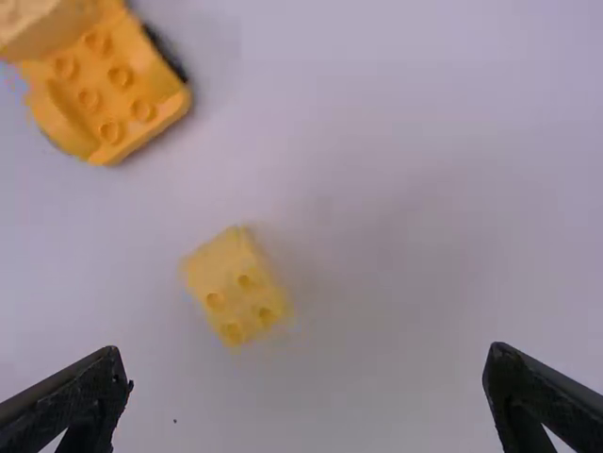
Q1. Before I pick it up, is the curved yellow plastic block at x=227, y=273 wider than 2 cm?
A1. Yes

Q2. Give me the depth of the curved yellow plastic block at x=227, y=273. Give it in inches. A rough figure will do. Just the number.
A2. 6

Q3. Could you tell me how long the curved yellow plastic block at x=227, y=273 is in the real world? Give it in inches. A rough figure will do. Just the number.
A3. 2

